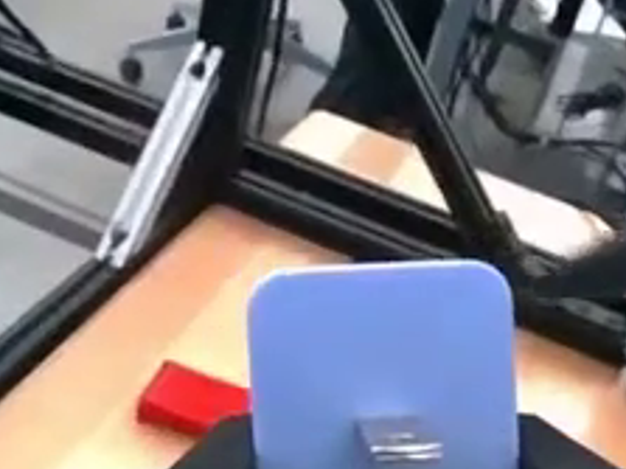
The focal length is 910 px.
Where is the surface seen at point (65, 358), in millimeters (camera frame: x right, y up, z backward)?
(-133, -67, -485)

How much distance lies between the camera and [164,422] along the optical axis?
0.451 meters

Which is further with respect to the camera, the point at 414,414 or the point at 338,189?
the point at 338,189

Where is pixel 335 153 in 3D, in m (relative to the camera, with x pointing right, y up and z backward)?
(0.018, 0.064, -0.734)

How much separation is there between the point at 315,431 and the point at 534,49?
10.356ft

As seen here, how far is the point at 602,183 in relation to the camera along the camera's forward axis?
244.4 cm

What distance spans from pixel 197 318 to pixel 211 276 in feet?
0.144

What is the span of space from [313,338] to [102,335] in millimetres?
430

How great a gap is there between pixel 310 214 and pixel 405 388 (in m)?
0.532

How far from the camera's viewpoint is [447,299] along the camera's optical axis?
0.093 metres

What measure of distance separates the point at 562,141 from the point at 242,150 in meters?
2.074

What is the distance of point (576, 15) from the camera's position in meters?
3.198

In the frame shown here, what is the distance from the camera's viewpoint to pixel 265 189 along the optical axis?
2.088 feet

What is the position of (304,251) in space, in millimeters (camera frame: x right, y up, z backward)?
(-6, -12, -615)

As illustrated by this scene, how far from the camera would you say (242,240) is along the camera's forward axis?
612 millimetres

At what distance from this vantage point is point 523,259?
1.935 ft

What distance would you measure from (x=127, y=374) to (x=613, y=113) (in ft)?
8.332

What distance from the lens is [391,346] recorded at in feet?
0.304

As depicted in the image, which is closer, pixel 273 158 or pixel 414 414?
pixel 414 414

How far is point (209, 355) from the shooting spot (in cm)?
50.8
